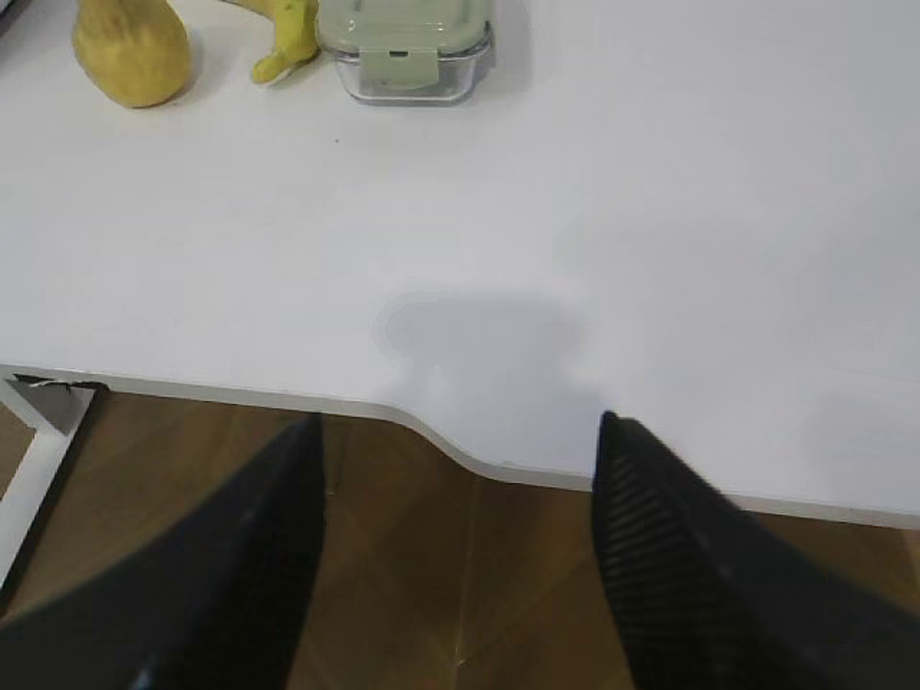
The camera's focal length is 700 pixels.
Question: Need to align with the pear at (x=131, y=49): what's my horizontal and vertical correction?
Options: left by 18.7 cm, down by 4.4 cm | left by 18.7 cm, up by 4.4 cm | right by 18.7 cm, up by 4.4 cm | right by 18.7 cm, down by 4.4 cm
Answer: left by 18.7 cm, up by 4.4 cm

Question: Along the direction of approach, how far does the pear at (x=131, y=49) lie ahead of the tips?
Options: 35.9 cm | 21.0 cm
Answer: 35.9 cm

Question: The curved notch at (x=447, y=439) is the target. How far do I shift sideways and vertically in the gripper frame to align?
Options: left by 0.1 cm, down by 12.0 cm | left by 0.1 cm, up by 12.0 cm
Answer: left by 0.1 cm, down by 12.0 cm

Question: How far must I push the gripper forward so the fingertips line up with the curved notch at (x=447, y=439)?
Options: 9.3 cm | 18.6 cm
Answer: 18.6 cm

